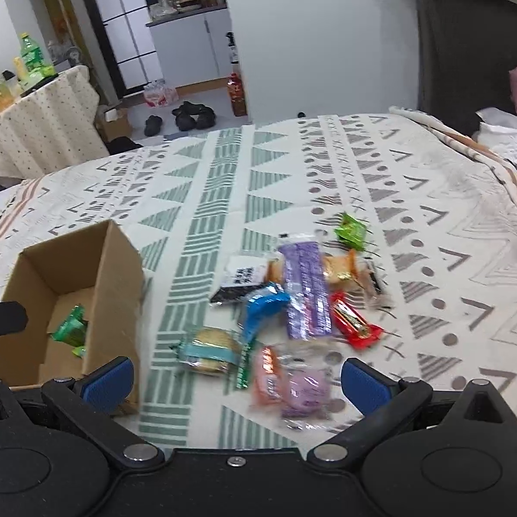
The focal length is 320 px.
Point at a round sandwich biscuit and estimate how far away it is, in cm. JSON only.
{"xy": [212, 351], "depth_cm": 30.1}
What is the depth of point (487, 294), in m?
0.278
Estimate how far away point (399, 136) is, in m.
0.519
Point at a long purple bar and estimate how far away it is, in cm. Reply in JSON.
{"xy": [305, 291], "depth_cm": 30.4}
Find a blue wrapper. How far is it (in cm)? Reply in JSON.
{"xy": [264, 306], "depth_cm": 29.9}
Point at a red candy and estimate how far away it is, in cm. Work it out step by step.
Pixel: (353, 323)
Opposite edges: (340, 332), (359, 313)
Apparent span = sqrt((359 - 340)^2 + (332 - 313)^2) = 27 px
True span ≈ 2.6 cm
Distance from the camera = focal length * true span / apparent span = 320 * 2.6 / 27 = 30.8 cm
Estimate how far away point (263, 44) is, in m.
1.248
